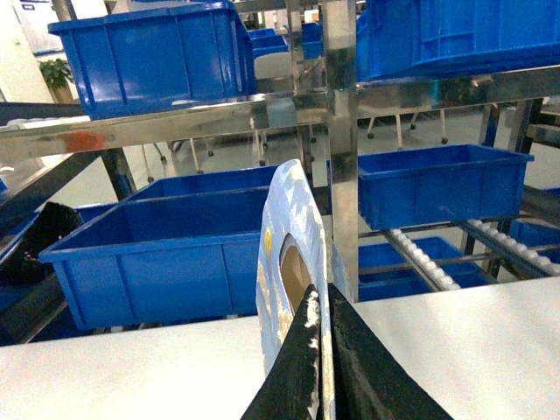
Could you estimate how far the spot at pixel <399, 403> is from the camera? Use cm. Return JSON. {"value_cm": 6.1}
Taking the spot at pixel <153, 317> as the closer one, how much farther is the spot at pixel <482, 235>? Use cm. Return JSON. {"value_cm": 27.8}
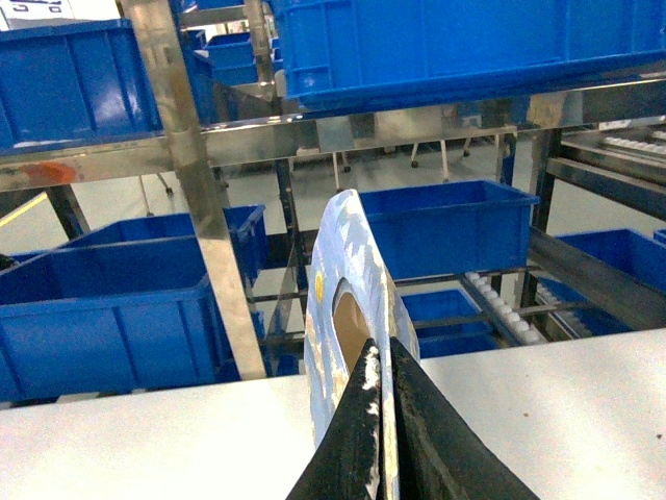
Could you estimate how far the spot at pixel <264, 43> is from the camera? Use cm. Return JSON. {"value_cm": 102.0}
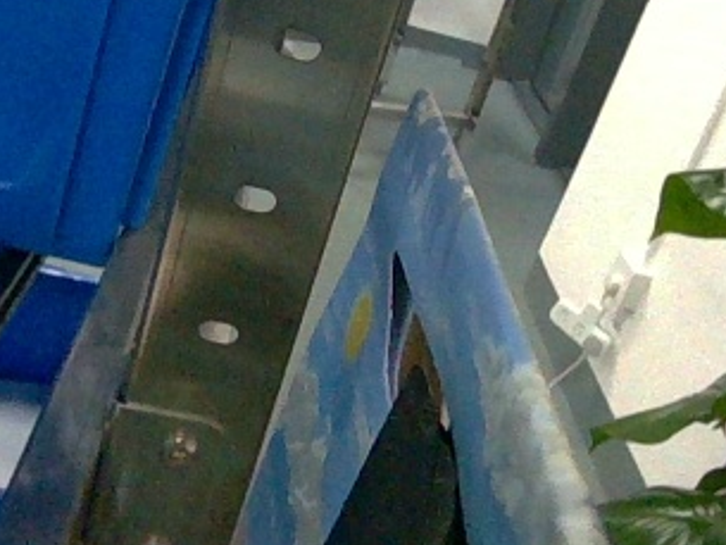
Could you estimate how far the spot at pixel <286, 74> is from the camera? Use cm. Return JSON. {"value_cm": 25.7}
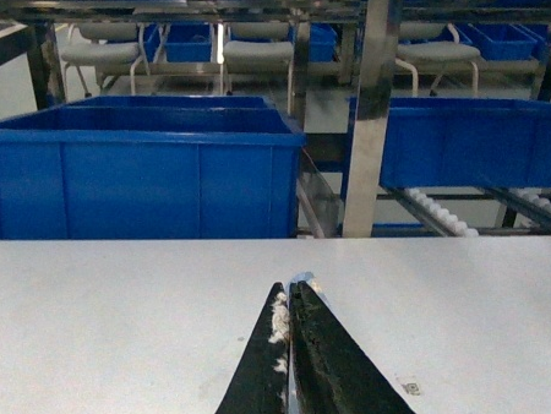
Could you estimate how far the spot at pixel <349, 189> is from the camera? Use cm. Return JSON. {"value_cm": 63.0}
